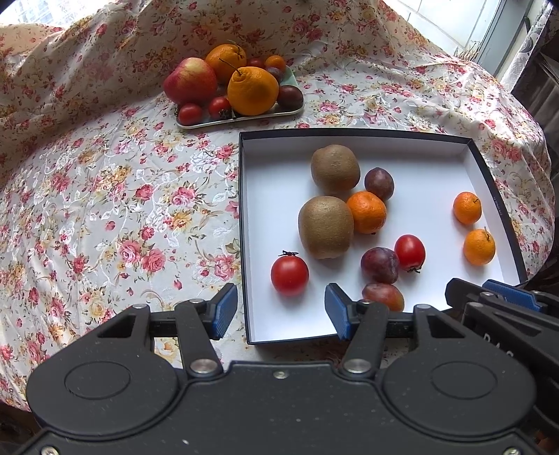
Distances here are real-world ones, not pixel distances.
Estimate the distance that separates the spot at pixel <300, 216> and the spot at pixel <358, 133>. Roughly 13.1 cm.
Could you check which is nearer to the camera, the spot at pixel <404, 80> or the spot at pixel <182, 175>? The closer one is the spot at pixel <182, 175>.
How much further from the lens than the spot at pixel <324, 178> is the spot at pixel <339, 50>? 14.0 cm.
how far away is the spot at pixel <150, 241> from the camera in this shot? Around 25.5 cm.
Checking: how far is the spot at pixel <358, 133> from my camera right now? Approximately 28.2 cm.
